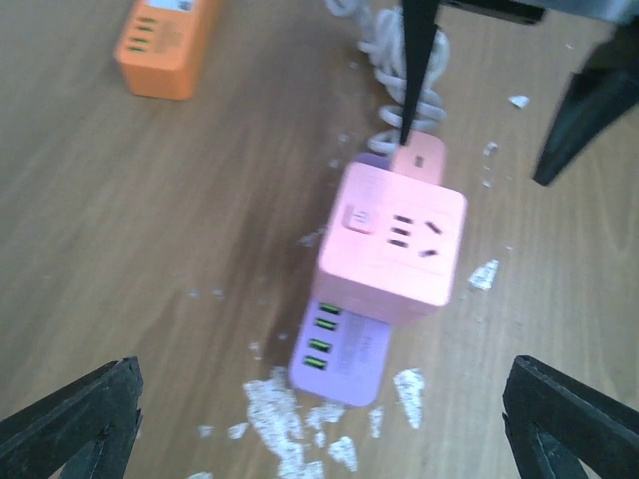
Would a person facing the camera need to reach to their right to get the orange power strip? yes
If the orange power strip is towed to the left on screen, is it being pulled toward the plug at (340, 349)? no
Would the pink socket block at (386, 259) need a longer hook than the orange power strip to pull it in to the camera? no
